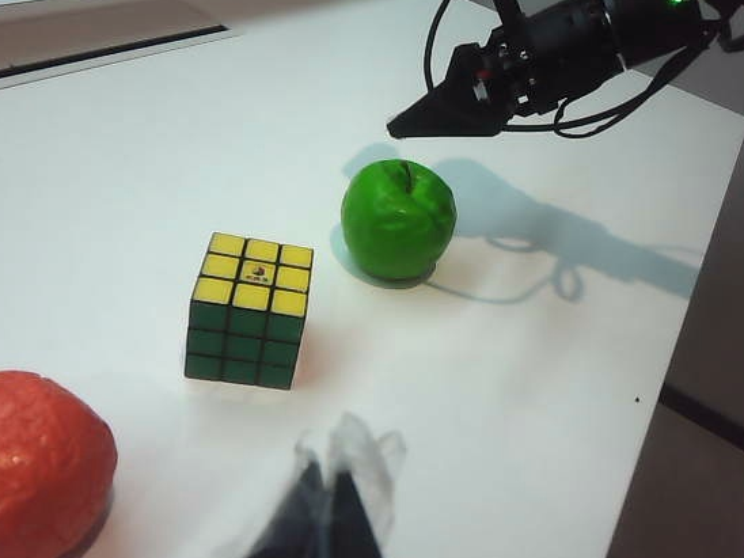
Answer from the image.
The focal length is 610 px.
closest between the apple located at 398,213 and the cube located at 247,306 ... The cube.
